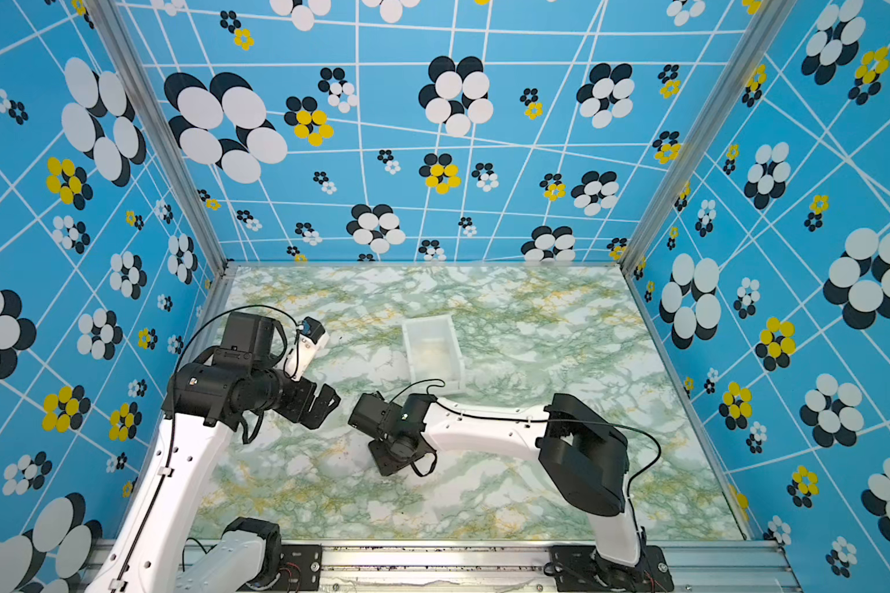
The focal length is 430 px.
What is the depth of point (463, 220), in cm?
116.1
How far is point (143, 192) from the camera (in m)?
0.92
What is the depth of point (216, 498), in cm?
83.4
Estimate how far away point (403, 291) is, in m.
1.16
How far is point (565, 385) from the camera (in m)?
0.98
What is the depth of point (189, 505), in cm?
42.8
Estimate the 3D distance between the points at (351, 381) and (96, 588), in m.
0.64
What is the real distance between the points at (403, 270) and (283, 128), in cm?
48.4
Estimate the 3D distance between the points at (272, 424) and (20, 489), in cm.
41.0
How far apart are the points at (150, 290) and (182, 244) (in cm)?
17.9
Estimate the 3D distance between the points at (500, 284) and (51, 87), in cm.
102.9
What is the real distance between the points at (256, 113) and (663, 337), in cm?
112.8
